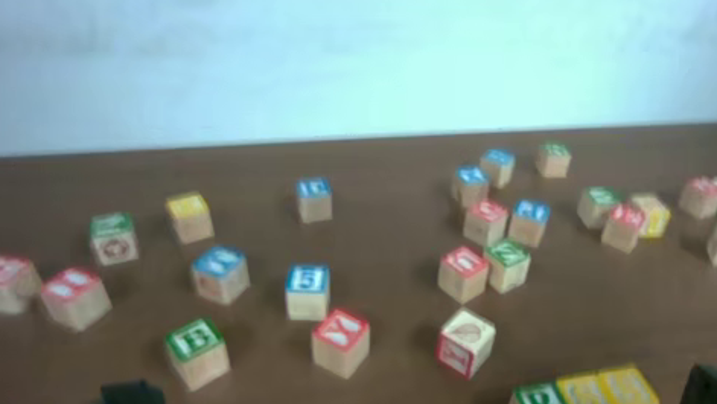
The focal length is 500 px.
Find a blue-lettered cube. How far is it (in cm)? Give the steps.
Pixel: (306, 288)
Edges: (308, 266), (308, 319)
Size in the image = 319 - 266 = 53 px
Real size ≈ 4.2 cm
Distance from the camera = focal length · real size / size in the image = 500 · 4.2 / 53 = 39.6 cm
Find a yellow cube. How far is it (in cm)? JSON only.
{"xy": [630, 395], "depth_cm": 32.1}
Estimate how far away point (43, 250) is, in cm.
43.7
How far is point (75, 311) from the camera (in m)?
0.36
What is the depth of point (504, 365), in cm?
37.3
